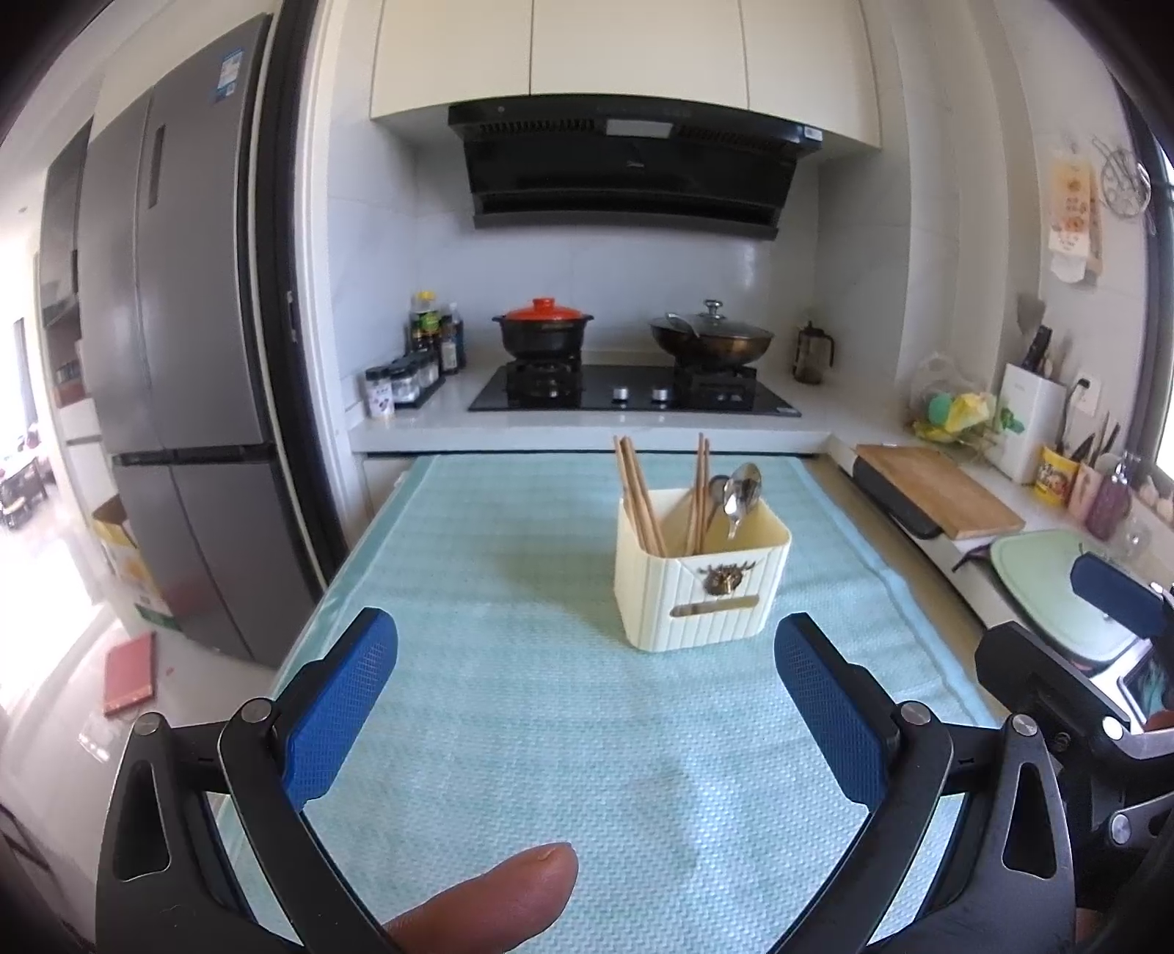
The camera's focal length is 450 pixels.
Operator: How wide is the red-lidded pot at column 544, row 329 from the gripper's point of view? [meters]
Robot: 0.198 metres
Operator: In terms of distance to the camera, which is greater: the black hob at column 519, row 385 or the cream utensil box at column 711, row 597?
Robot: the black hob
Operator: Depth of the red-lidded pot at column 544, row 329 from the viewer? [meters]
Robot: 0.996 metres
